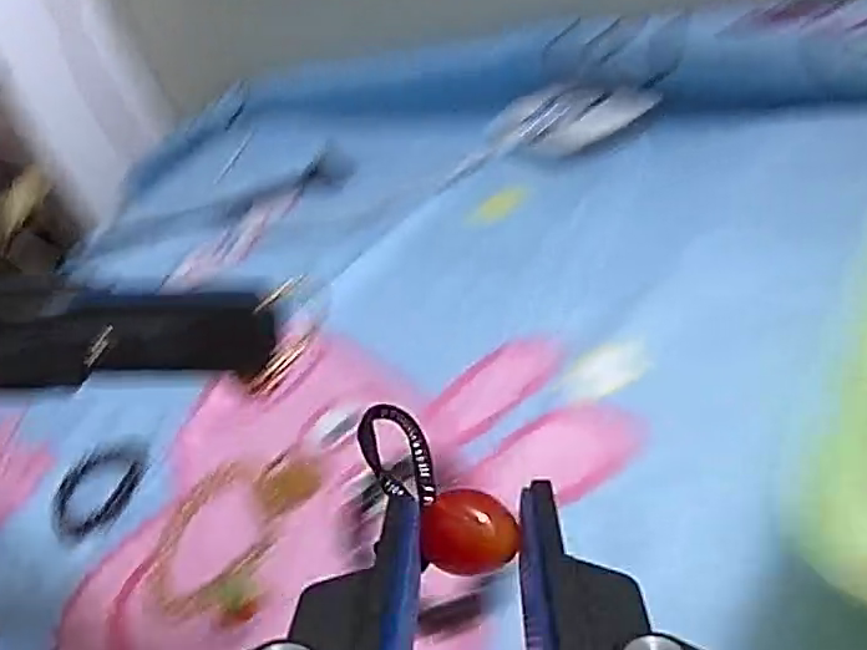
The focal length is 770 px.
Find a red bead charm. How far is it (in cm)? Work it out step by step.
Position in the image: (469, 532)
Edge pixels: (472, 488), (472, 577)
Apparent size = 577 - 488 = 89 px
Physical size ≈ 1.8 cm
Distance from the camera = focal length · physical size / apparent size = 770 · 1.8 / 89 = 15.6 cm
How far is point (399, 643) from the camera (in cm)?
8.4
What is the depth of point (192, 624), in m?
0.24
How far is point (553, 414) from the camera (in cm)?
26.0
